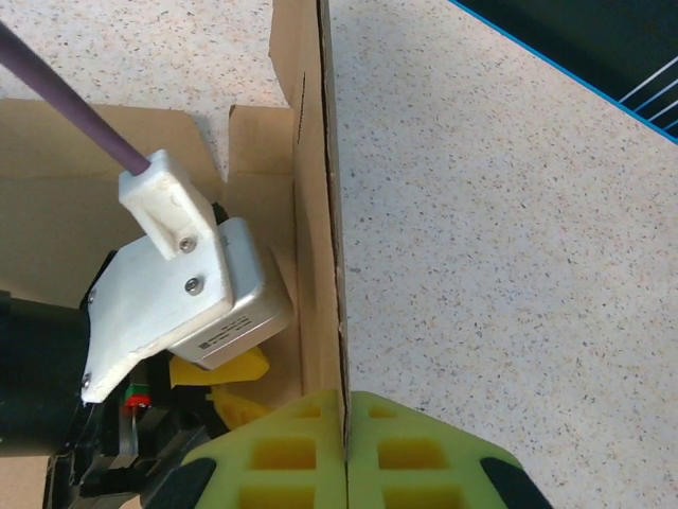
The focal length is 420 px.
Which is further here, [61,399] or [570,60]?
[570,60]

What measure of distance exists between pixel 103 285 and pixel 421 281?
20.6 centimetres

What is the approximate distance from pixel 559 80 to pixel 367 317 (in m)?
0.305

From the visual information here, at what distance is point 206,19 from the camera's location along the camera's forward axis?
1.056 ft

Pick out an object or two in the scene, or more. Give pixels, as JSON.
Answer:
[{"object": "upright wall panel", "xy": [319, 212]}]

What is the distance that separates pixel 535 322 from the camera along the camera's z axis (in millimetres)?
313

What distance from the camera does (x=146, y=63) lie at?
0.983 feet

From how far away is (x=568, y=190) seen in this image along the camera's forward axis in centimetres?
35.7

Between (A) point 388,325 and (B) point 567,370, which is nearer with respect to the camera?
(A) point 388,325

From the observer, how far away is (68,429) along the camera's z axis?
14.6 cm

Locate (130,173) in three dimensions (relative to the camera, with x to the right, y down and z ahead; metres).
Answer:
(-0.070, -0.029, 0.138)

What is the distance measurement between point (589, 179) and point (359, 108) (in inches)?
8.47

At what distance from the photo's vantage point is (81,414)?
146 mm

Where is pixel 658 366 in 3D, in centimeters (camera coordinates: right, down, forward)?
(25.3, 8.6, 32.7)

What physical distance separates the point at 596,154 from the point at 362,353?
11.40 inches

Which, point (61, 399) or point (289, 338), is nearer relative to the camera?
point (61, 399)

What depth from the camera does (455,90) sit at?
0.359m

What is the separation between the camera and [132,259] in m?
0.155
